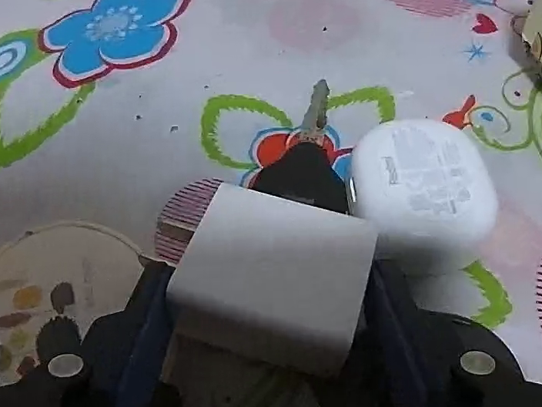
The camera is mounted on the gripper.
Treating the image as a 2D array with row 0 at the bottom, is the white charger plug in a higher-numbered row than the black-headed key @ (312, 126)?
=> no
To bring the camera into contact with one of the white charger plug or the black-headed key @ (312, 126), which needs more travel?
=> the black-headed key
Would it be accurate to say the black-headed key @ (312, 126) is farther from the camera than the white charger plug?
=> yes
